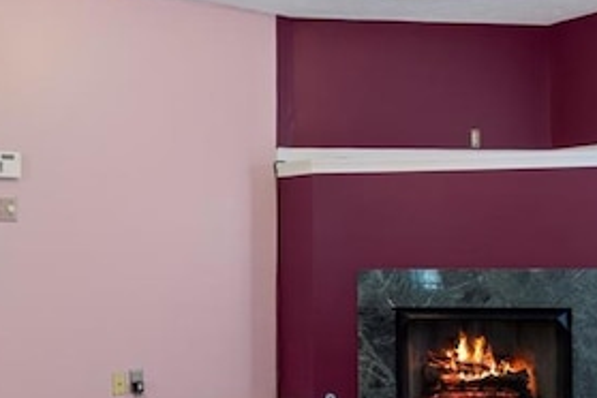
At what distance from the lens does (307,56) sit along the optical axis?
473 centimetres

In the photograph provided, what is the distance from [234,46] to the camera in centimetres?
451

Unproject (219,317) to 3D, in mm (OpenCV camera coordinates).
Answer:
(-459, 684, 4405)

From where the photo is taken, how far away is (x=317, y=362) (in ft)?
14.1

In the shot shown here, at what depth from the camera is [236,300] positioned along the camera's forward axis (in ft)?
14.7

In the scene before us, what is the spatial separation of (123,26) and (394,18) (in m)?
1.67

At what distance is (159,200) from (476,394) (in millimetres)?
2028

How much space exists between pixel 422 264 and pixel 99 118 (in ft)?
6.28

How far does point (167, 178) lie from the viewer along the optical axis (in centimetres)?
426

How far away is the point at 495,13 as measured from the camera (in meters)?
4.74

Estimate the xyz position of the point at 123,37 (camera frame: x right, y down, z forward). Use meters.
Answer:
(-0.95, -0.87, 4.12)

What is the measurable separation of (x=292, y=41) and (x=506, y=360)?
88.2 inches

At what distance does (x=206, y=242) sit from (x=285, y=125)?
0.89m

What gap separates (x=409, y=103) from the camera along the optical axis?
4.85 m

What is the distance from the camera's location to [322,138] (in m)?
4.73

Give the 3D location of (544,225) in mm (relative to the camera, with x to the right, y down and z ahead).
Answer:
(1316, 145, 4157)

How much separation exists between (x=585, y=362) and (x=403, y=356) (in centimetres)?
93

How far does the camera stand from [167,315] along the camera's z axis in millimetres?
4230
